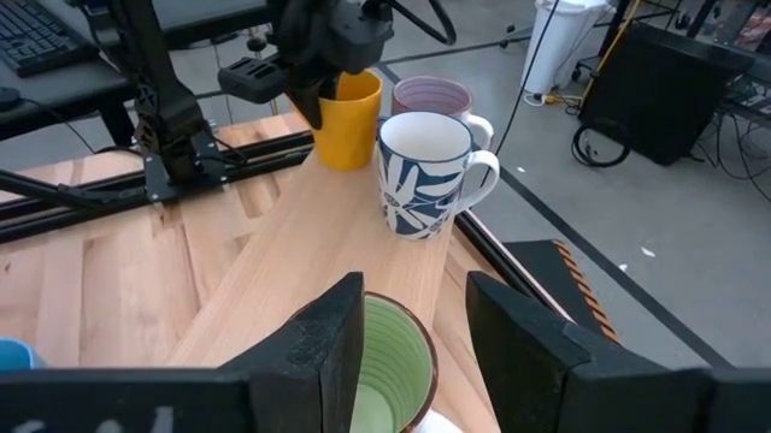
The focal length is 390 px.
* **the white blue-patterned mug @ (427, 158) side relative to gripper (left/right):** right
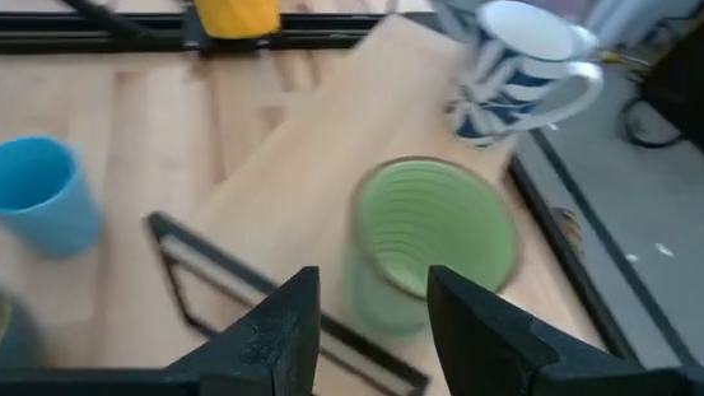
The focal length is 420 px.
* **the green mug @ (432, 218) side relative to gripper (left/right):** right
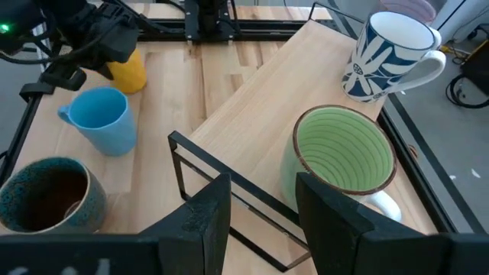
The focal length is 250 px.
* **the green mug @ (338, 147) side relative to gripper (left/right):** right
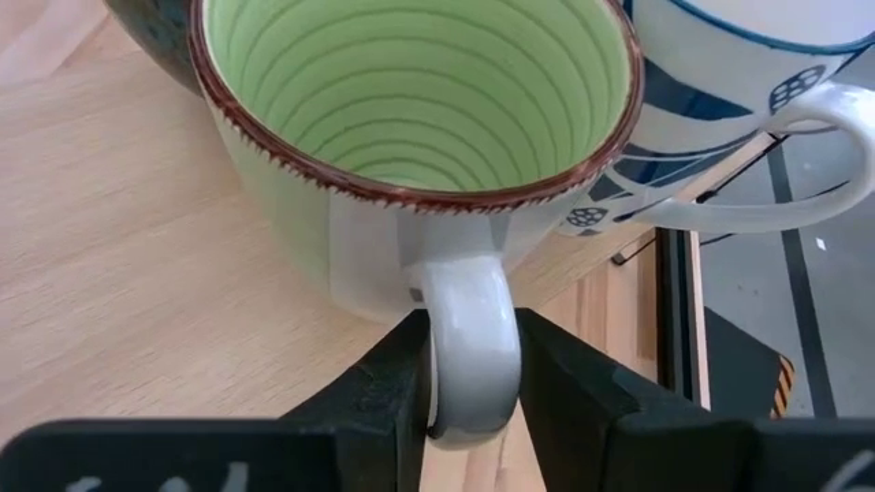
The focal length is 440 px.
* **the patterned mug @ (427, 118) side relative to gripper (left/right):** left
